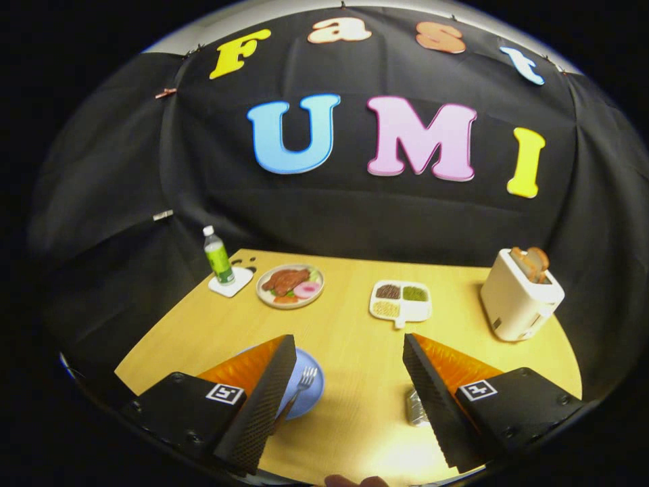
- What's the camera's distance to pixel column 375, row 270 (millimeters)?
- 712 mm
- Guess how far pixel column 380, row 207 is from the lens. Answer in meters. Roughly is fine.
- 0.71 m
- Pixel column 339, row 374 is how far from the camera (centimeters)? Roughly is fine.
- 34 cm
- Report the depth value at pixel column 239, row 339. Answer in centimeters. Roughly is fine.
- 44 cm
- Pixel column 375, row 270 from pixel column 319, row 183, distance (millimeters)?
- 381 mm
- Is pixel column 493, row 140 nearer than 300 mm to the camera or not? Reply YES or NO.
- NO
